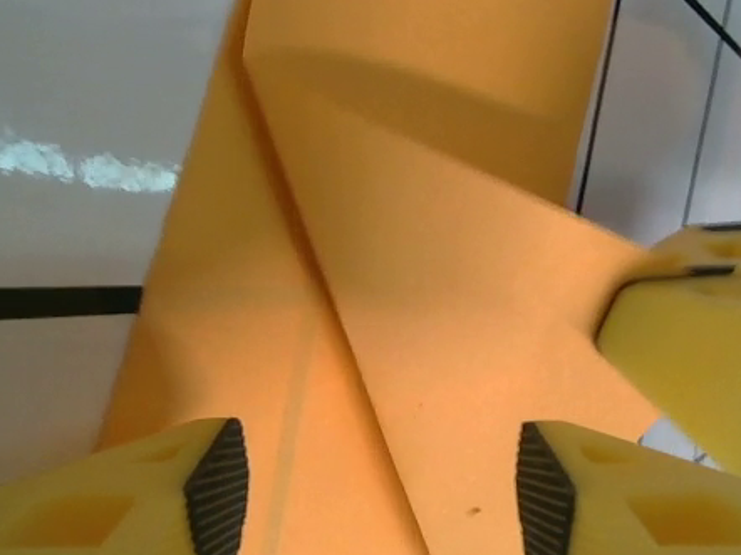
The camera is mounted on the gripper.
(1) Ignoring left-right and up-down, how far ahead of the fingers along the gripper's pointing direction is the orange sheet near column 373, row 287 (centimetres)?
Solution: 3.2 centimetres.
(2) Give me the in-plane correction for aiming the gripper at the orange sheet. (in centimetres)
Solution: Left: 0.2 centimetres, up: 0.6 centimetres.
